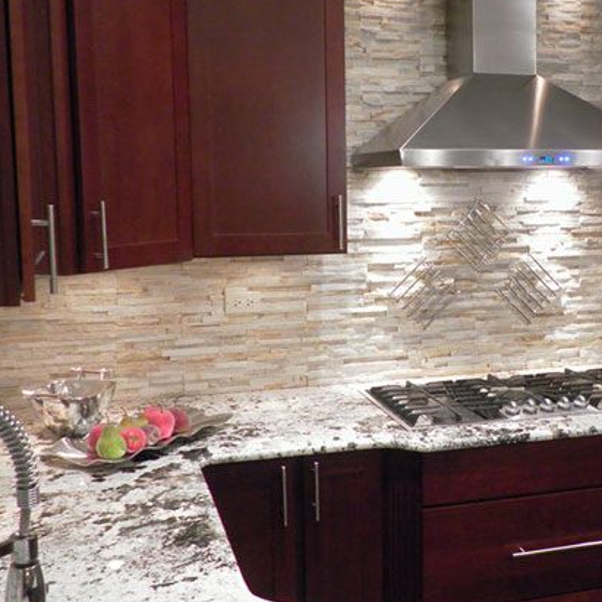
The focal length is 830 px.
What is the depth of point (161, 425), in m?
2.195
